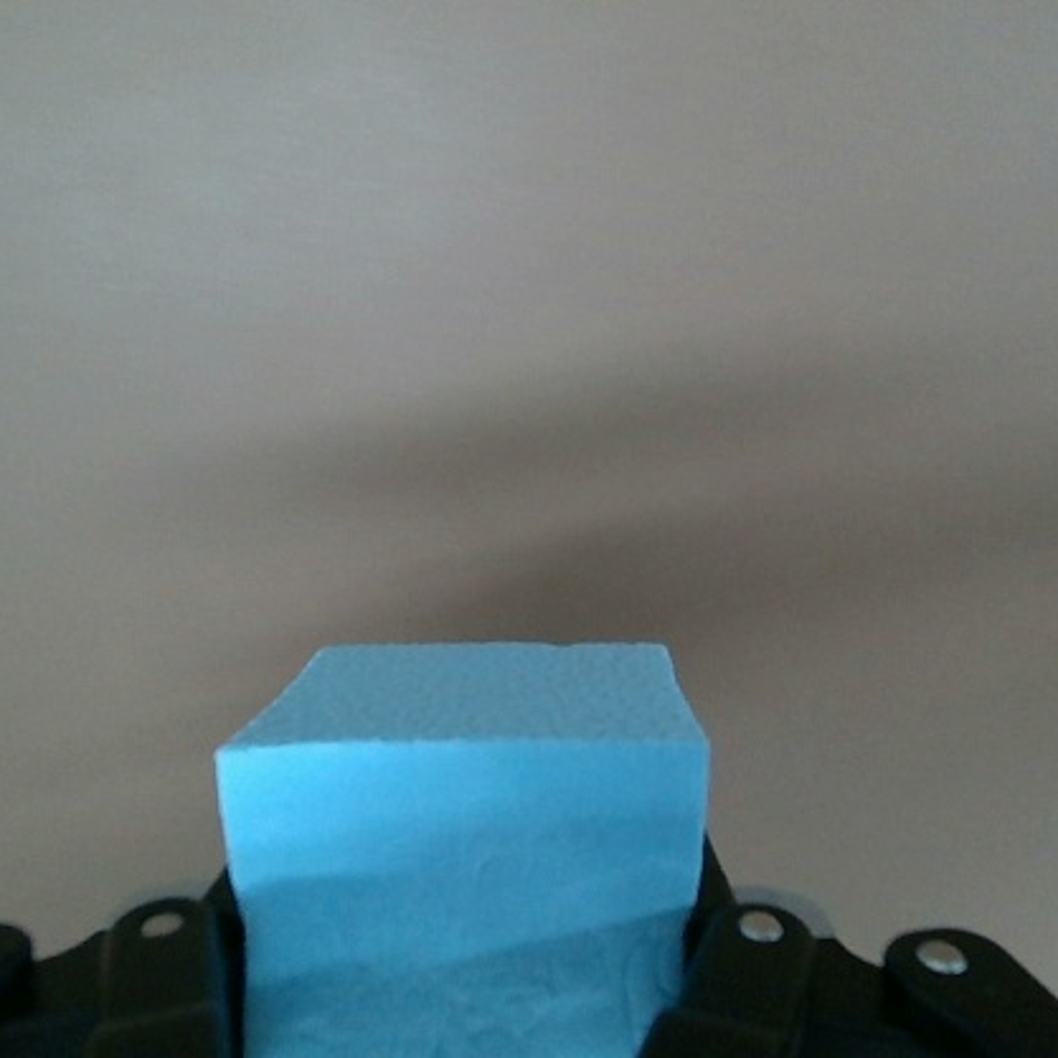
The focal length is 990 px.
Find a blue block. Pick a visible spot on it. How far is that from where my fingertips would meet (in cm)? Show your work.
Where the fingertips would meet: at (486, 831), depth ≈ 16.4 cm
Blue block: at (465, 823), depth ≈ 11.7 cm
Ahead = object depth - fingertip depth = 11.7 - 16.4 = -4.7 cm
Right of the fingertips ≈ 0.0 cm
Down from the fingertips ≈ -1.9 cm
Total distance = √(ahead² + right² + down²) = √((-4.7)² + 0.0² + (-1.9)²) = 5.1 cm
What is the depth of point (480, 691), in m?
0.14
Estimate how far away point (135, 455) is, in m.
0.33
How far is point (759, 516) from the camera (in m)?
0.35
